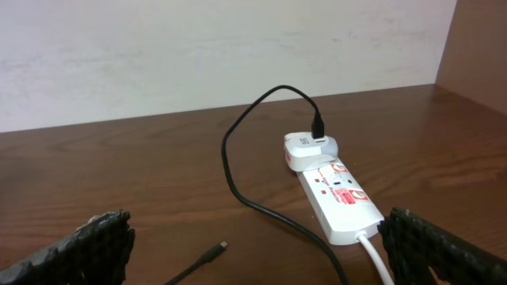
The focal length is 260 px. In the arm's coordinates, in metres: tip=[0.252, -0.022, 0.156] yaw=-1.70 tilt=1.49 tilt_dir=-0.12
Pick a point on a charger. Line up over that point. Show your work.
Charger: at (226, 158)
Going straight down, the gripper lands: below the picture
Offset right in the picture ≈ -0.057 m
Offset up in the picture ≈ 0.293 m
Picture right, in the arm's axes = (cos(yaw), sin(yaw)) = (cos(-1.70), sin(-1.70)) = (-0.129, -0.992)
Picture up, in the arm's axes = (-sin(yaw), cos(yaw)) = (0.992, -0.129)
Move = offset right × picture right + offset up × picture up = -0.057 × (-0.129, -0.992) + 0.293 × (0.992, -0.129) = (0.298, 0.019) m
New position = tip + move = (0.252, -0.022) + (0.298, 0.019) = (0.550, -0.003) m
Distance to move = √(0.298² + 0.019²) = 0.299 m
Lined up already (within 0.02 m)? 0.299 ≥ 0.02, so no
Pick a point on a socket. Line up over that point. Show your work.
Socket: at (337, 197)
Going straight down, the gripper lands: below the picture
Offset right in the picture ≈ 0.089 m
Offset up in the picture ≈ 0.168 m
Picture right, in the arm's axes = (cos(yaw), sin(yaw)) = (cos(-1.70), sin(-1.70)) = (-0.129, -0.992)
Picture up, in the arm's axes = (-sin(yaw), cos(yaw)) = (0.992, -0.129)
Move = offset right × picture right + offset up × picture up = 0.089 × (-0.129, -0.992) + 0.168 × (0.992, -0.129) = (0.155, -0.110) m
New position = tip + move = (0.252, -0.022) + (0.155, -0.110) = (0.407, -0.132) m
Distance to move = √(0.155² + (-0.110)²) = 0.190 m
Lined up already (within 0.02 m)? 0.190 ≥ 0.02, so no
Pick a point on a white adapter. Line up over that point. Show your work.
White adapter: at (305, 150)
Going straight down, the gripper lands: below the picture
Offset right in the picture ≈ 0.061 m
Offset up in the picture ≈ 0.227 m
Picture right, in the arm's axes = (cos(yaw), sin(yaw)) = (cos(-1.70), sin(-1.70)) = (-0.129, -0.992)
Picture up, in the arm's axes = (-sin(yaw), cos(yaw)) = (0.992, -0.129)
Move = offset right × picture right + offset up × picture up = 0.061 × (-0.129, -0.992) + 0.227 × (0.992, -0.129) = (0.217, -0.090) m
New position = tip + move = (0.252, -0.022) + (0.217, -0.090) = (0.469, -0.112) m
Distance to move = √(0.217² + (-0.090)²) = 0.235 m
Lined up already (within 0.02 m)? 0.235 ≥ 0.02, so no
